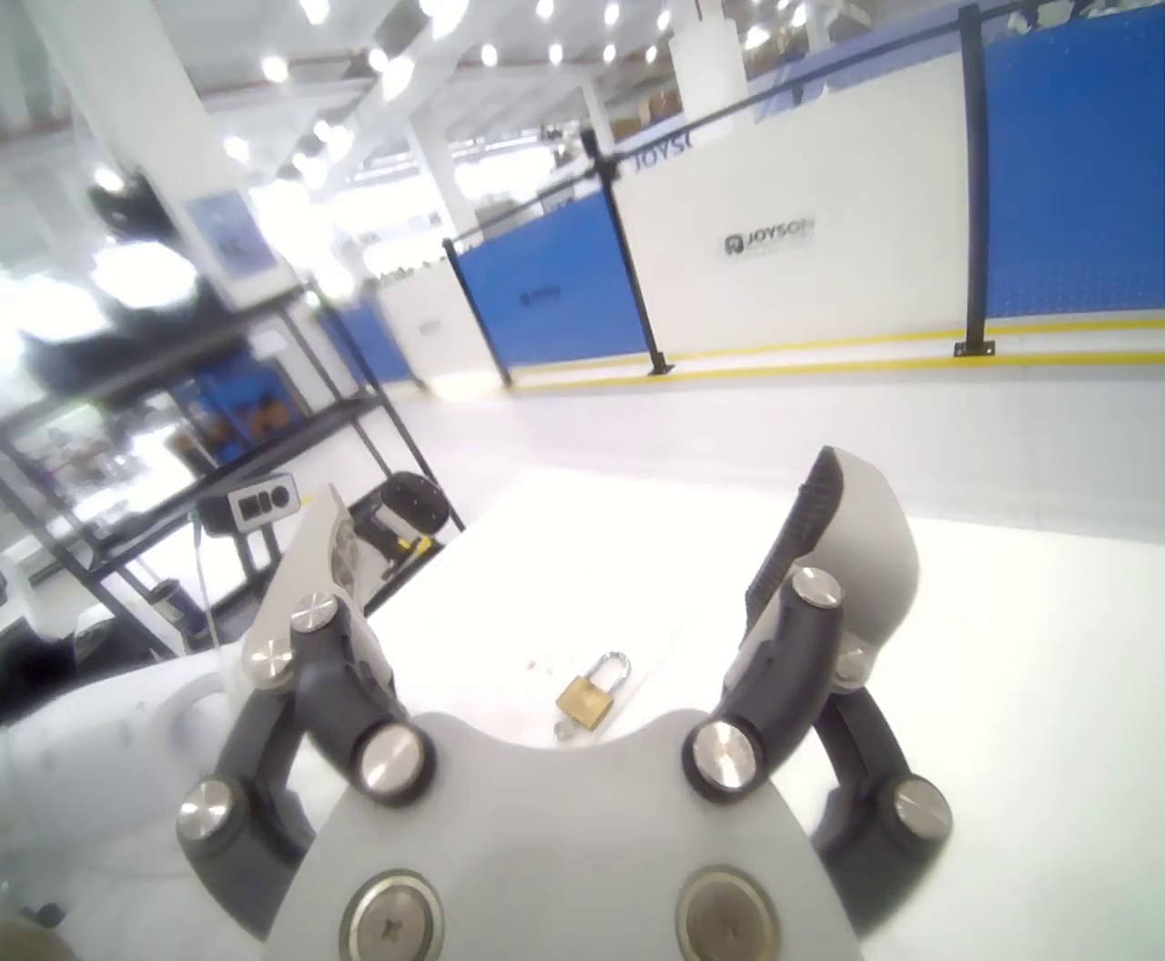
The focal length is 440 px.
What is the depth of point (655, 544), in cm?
55.1
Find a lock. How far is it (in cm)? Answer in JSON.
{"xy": [584, 702], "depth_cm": 40.1}
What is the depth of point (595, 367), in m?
2.956
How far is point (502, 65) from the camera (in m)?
4.549
